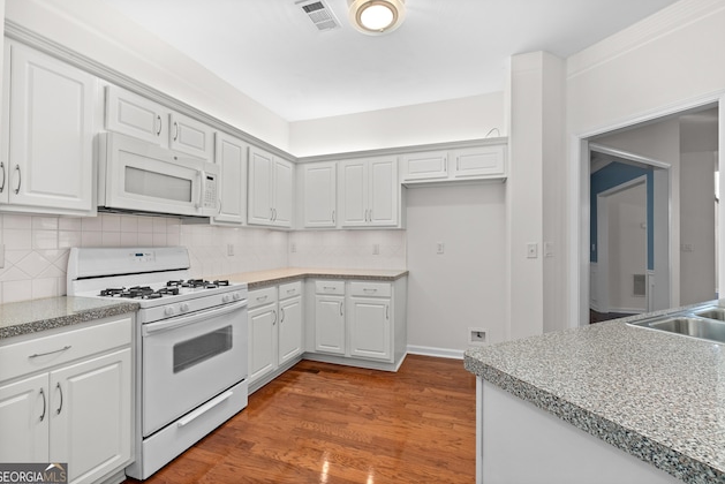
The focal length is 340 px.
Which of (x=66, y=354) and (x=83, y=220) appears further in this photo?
(x=83, y=220)

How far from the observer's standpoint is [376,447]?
2.06 meters

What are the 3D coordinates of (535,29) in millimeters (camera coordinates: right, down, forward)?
(1267, -1560, 2502)

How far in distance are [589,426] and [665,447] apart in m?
0.12

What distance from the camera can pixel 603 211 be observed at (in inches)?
219

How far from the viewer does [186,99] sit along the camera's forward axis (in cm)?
283

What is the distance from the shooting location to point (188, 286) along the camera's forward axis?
232 centimetres

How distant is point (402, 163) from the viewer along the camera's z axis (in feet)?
11.5

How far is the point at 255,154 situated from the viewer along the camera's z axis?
10.5ft

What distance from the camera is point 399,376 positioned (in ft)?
10.4

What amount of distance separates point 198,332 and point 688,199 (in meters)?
4.96

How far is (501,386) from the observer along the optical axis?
0.83 meters

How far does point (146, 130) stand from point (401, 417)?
101 inches

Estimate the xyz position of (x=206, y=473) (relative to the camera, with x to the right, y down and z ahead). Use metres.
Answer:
(-0.83, 1.23, 1.83)

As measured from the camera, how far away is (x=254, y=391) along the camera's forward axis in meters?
2.80

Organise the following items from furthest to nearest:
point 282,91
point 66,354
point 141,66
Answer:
point 282,91 > point 141,66 > point 66,354

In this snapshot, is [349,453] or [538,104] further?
[538,104]

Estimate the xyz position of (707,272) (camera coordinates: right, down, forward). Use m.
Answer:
(3.65, 0.32, 3.62)

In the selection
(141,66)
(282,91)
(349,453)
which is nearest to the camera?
(349,453)

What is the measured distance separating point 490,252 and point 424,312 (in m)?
0.95

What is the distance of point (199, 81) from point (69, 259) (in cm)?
182

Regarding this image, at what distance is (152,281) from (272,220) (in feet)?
4.19
